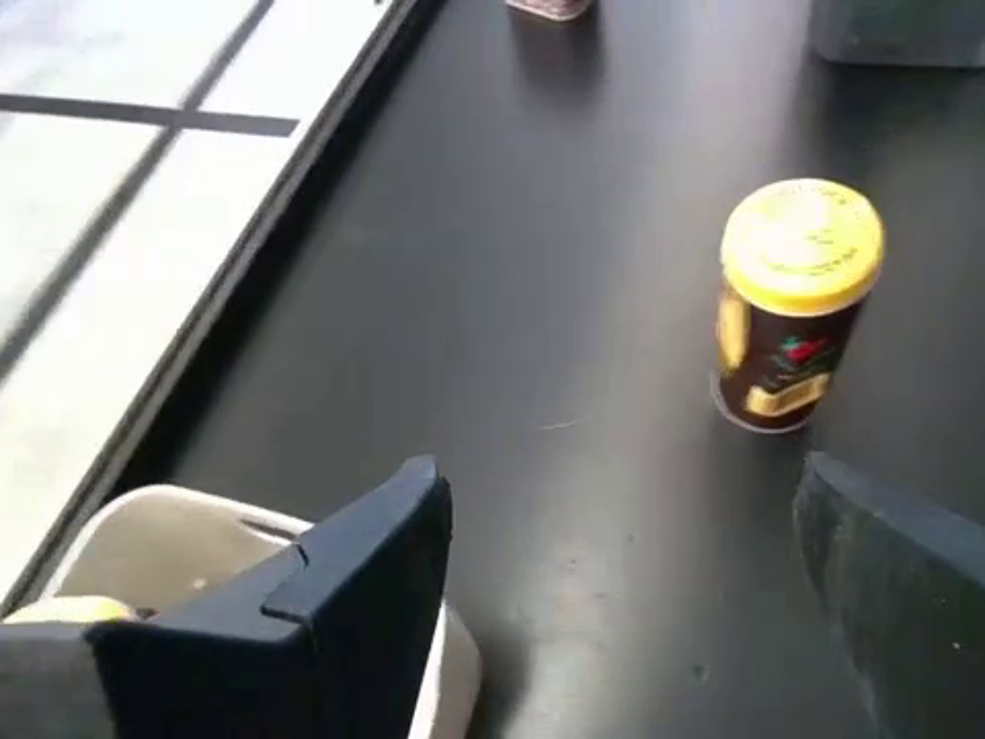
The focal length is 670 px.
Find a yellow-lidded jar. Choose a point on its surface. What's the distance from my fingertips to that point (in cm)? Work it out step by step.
Where the fingertips would meet: at (621, 494), depth ~ 11.0 cm
Yellow-lidded jar: at (803, 237), depth ~ 21.1 cm
Ahead = object depth - fingertip depth = 21.1 - 11.0 = 10.1 cm
Right of the fingertips ~ 6.7 cm
Down from the fingertips ~ -6.4 cm
Total distance = sqrt(ahead**2 + right**2 + down**2) = sqrt(10.1**2 + 6.7**2 + (-6.4)**2) = 13.7 cm
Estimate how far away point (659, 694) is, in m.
0.258
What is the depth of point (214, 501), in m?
0.235
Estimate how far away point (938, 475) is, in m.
0.283
